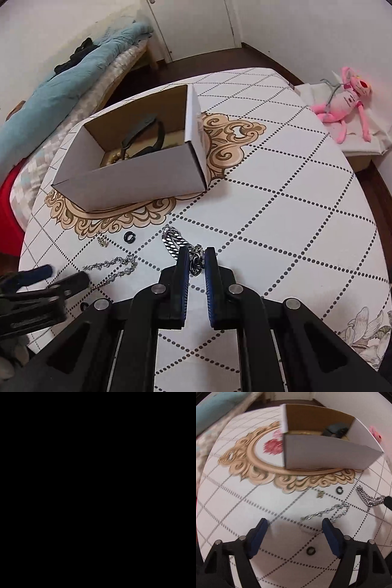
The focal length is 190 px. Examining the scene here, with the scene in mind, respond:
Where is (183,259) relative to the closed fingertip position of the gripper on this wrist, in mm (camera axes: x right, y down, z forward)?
(-9, -8, -29)

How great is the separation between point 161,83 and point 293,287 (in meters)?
1.791

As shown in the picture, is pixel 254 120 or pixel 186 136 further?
pixel 254 120

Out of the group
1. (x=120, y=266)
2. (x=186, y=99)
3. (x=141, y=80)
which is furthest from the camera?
(x=141, y=80)

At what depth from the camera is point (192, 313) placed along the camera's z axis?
13.7 centimetres

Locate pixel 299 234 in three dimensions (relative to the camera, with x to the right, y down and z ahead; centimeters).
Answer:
(9.4, 3.4, 14.9)

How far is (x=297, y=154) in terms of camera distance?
0.192 meters

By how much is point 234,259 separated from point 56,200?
314 millimetres

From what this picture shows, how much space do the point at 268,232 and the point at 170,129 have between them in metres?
0.194

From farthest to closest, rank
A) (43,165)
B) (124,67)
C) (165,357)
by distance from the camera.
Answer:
(124,67) > (43,165) > (165,357)

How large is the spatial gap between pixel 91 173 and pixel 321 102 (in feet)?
2.708

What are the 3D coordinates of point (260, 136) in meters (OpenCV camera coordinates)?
(0.083, -0.078, 0.221)

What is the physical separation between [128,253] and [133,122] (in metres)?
0.180

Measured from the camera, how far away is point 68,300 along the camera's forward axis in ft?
0.545

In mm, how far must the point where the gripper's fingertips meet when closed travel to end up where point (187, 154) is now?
81

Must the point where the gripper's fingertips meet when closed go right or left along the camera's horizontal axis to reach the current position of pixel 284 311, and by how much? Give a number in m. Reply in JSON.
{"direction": "right", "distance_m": 0.033}

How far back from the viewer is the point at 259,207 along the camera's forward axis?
173mm

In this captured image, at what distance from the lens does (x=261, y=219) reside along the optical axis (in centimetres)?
16.6

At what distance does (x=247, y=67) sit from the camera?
4.263ft

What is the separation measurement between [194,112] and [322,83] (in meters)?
0.886

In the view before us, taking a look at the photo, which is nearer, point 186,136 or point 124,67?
point 186,136

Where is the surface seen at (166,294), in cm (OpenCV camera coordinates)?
(-1.3, 4.2, 7.0)

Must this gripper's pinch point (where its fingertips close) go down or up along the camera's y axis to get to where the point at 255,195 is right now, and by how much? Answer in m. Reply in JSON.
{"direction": "up", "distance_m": 0.043}

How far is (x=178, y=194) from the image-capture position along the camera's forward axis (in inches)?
7.94

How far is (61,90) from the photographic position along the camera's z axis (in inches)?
16.70

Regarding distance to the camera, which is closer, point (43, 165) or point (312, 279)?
point (312, 279)

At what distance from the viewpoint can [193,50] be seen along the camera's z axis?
170.0cm
